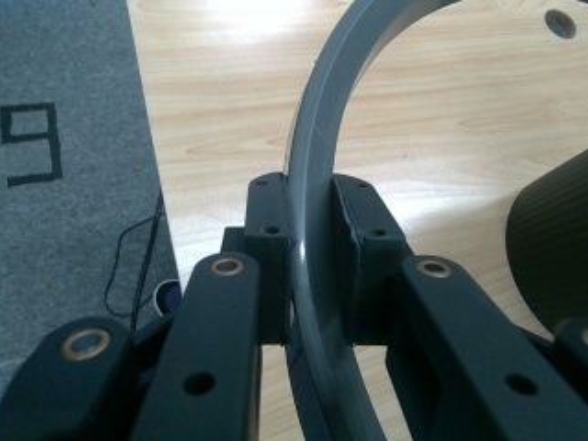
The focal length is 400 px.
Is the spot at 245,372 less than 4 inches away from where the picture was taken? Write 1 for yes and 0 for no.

1

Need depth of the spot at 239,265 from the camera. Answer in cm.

7.7 centimetres

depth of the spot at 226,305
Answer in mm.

66 millimetres

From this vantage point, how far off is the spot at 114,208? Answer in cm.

94.1 centimetres

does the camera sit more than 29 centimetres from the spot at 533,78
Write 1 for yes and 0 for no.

1

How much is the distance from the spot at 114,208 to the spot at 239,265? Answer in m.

0.960 metres

